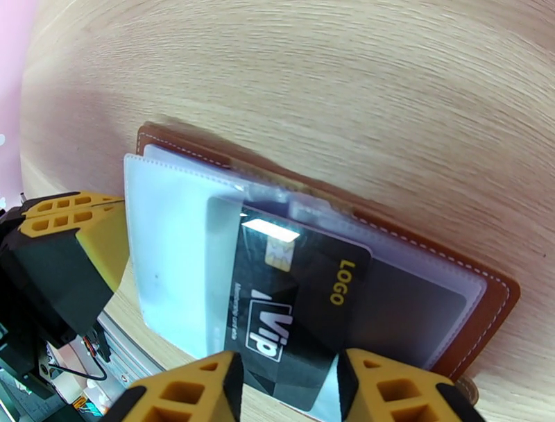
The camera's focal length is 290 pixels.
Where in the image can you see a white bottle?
Can't see any white bottle.
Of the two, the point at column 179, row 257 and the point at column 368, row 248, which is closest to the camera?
The point at column 368, row 248.
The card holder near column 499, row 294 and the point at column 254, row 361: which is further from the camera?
The point at column 254, row 361.
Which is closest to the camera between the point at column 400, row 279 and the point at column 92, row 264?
The point at column 400, row 279.
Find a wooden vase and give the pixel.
Not visible.
